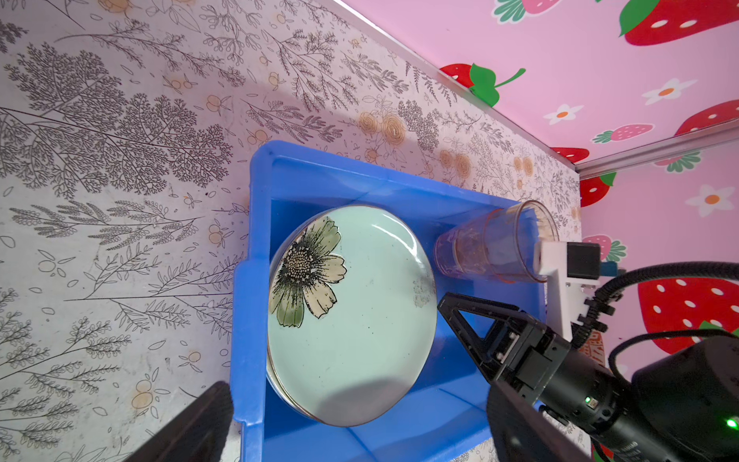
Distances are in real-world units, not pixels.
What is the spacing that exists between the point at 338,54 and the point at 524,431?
1.242 feet

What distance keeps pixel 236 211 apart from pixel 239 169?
3.9 centimetres

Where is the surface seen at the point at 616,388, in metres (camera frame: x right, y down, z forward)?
(0.205, 0.123, 0.221)

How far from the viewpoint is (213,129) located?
250 mm

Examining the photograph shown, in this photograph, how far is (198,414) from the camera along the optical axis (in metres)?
0.07

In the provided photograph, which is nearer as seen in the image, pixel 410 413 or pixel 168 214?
pixel 168 214

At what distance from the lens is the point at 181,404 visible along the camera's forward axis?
8.27 inches

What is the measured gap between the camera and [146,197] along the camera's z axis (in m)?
0.21

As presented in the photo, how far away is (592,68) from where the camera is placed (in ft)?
1.51

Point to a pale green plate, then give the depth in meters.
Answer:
[354,324], 0.275 meters

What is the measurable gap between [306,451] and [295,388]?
0.06 m

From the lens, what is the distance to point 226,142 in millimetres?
256

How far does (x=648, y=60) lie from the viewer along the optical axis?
1.450ft

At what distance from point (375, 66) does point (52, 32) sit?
1.009ft

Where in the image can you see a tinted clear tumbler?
[494, 246]

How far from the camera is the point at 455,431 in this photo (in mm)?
263

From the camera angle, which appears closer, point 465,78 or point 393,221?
point 393,221

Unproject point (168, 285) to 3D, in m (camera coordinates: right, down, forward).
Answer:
(-0.170, 0.043, 0.216)

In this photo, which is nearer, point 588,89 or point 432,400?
point 432,400
